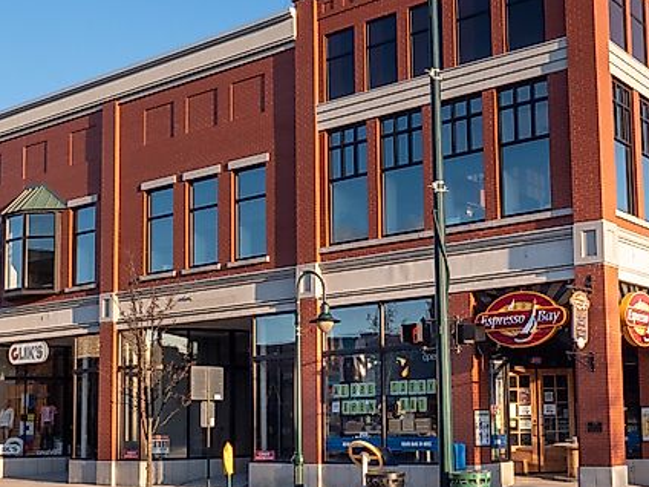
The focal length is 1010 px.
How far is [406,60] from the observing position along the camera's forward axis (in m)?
24.5

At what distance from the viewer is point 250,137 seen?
27.7 m

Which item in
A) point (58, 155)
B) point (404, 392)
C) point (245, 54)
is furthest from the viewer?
point (58, 155)

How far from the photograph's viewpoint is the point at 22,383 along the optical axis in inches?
1368

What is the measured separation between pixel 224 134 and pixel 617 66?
11.2 metres

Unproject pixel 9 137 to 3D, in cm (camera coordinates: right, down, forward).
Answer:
(-1018, -340, 3489)

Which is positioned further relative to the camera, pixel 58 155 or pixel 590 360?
pixel 58 155

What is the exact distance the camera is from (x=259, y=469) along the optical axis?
26058 millimetres

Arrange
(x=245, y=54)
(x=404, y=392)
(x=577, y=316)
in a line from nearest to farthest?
(x=577, y=316), (x=404, y=392), (x=245, y=54)

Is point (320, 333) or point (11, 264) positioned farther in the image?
point (11, 264)

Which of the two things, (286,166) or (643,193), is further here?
(286,166)

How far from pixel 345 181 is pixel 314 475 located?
288 inches

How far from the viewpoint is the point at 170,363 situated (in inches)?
1170

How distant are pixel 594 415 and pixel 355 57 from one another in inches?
431

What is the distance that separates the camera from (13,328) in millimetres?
33907

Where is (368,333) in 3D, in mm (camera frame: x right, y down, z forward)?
(1051, 2159, 24273)

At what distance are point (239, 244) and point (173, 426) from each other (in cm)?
637

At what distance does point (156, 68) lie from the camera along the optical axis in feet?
99.1

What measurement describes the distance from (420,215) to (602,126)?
197 inches

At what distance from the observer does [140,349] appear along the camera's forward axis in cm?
2392

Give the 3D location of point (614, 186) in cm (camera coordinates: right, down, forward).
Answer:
(616, -125, 2104)

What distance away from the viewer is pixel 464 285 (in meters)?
22.4

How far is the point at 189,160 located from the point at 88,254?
204 inches
